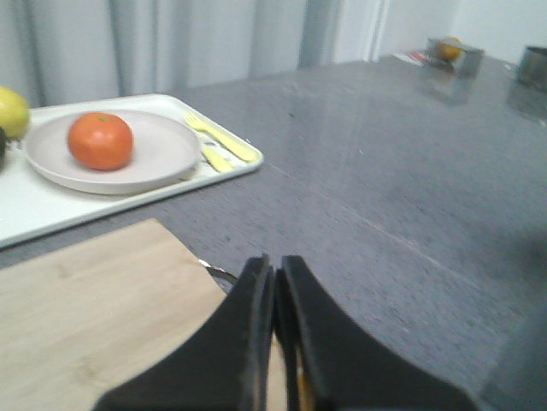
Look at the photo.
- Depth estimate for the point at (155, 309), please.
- 0.319 m
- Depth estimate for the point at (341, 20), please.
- 1.062 m
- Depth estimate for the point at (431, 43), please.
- 1.283 m
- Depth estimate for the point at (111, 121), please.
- 0.480 m
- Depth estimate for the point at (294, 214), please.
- 0.482 m
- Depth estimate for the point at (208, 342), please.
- 0.075 m
